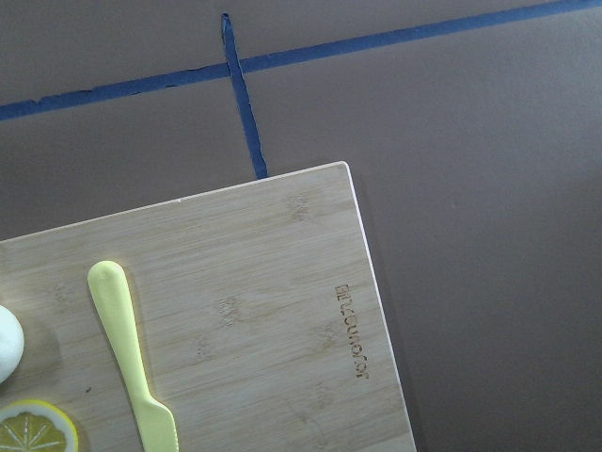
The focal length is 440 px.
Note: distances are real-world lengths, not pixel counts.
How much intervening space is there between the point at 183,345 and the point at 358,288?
0.13 meters

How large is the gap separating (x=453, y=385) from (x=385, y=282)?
9.8 centimetres

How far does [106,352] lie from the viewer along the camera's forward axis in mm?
288

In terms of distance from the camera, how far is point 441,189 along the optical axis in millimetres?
340

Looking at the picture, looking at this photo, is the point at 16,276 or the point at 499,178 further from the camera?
the point at 499,178

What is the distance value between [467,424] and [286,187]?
0.763 feet

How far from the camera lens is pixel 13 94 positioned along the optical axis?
290 mm

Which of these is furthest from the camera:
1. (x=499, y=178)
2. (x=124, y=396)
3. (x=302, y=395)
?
(x=499, y=178)

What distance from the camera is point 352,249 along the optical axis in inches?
12.40

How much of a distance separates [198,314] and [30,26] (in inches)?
8.84

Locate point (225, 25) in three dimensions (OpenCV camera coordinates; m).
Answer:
(-0.055, -0.145, 0.314)

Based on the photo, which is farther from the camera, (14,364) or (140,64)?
(140,64)

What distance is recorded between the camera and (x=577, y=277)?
0.36 metres

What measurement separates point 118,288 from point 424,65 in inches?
10.83

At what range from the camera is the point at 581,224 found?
361mm

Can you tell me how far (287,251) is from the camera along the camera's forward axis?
1.008 feet

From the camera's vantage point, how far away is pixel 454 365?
0.34 metres

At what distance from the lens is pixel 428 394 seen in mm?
337

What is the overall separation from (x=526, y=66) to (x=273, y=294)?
0.27 m

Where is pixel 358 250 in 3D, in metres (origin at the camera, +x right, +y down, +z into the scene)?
(0.041, 0.016, 0.316)

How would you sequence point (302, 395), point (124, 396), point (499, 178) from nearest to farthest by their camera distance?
point (124, 396) → point (302, 395) → point (499, 178)

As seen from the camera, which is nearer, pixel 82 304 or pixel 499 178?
pixel 82 304

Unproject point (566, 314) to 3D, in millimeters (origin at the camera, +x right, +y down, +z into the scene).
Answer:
(218, 70, 358)
